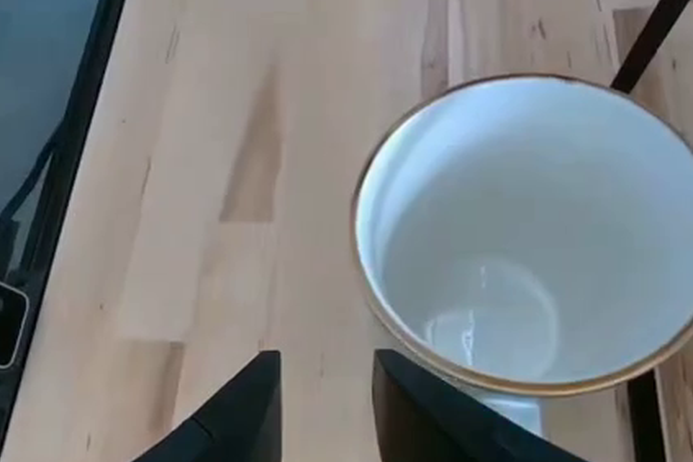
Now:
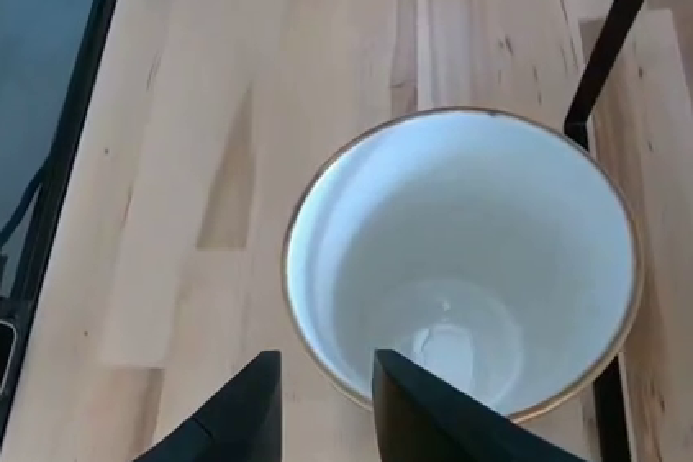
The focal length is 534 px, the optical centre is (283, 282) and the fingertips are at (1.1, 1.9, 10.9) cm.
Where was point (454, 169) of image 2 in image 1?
[522, 136]
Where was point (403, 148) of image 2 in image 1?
[472, 112]
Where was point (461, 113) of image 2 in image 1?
[535, 80]
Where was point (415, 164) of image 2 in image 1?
[482, 130]
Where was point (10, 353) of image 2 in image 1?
[21, 324]
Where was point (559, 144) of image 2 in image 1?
[640, 113]
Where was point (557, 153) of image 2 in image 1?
[638, 122]
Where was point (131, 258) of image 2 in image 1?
[151, 229]
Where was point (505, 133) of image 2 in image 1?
[581, 100]
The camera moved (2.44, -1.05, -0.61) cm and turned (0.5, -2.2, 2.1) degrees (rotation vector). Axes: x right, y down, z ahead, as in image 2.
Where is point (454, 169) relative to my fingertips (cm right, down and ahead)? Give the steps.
Same point in image 1: (522, 136)
Lens distortion: small
Without the rotation = (522, 136) rotated by (-0.5, 2.2, -2.1) degrees = (541, 129)
Shift in x = 541 − 454 = 87 px
Pixels from centre = 541 − 283 = 258 px
Depth = (focal length × move right − pixels from centre × move ahead) ÷ shift = (534 × 2.44 − 258 × (-0.61)) ÷ 87 = (1302.96 − (-157.38)) ÷ 87 = 1460.34 ÷ 87 = 16.8 cm
Right of the camera = (x − centre x) × depth ÷ focal length = (454 − 283) × 16.8 ÷ 534 = 5.4 cm
Down from the camera = (y − centre y) × depth ÷ focal length = (169 − 282) × 16.8 ÷ 534 = -3.6 cm
Offset = (right, down, depth) − fingertips = (5.4, -3.6, 16.8) − (1.1, 1.9, 10.9) = (4.3, -5.5, 5.9) cm
If I closed now, would that point be between the fingertips? no
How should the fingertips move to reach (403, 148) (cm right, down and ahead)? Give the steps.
Same point in image 1: (472, 112)
Lens distortion: small
Without the rotation = (472, 112) rotated by (-0.5, 2.2, -2.1) degrees = (488, 107)
Shift in x = 488 − 403 = 85 px
Pixels from centre = 488 − 283 = 205 px
Depth = (focal length × move right − pixels from centre × move ahead) ÷ shift = (534 × 2.44 − 205 × (-0.61)) ÷ 85 = (1302.96 − (-125.05)) ÷ 85 = 1428.01 ÷ 85 = 16.8 cm
Right of the camera = (x − centre x) × depth ÷ focal length = (403 − 283) × 16.8 ÷ 534 = 3.8 cm
Down from the camera = (y − centre y) × depth ÷ focal length = (148 − 282) × 16.8 ÷ 534 = -4.2 cm
Offset = (right, down, depth) − fingertips = (3.8, -4.2, 16.8) − (1.1, 1.9, 10.9) = (2.7, -6.1, 5.9) cm
If I closed now, would that point be between the fingertips? no
